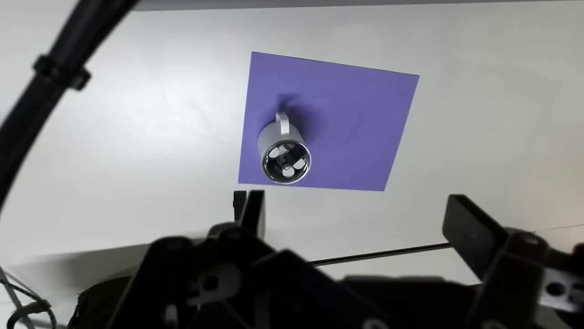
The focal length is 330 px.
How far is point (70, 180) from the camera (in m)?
0.616
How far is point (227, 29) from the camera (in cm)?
54.9
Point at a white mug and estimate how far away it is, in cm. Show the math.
Location: (284, 154)
Edge pixels: (268, 125), (296, 181)
Size in the image = sqrt((296 - 268)^2 + (181 - 125)^2) = 63 px
True size: about 11.6 cm
Distance from the camera = focal length * true size / size in the image = 330 * 11.6 / 63 = 60.8 cm
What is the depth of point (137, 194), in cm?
65.4
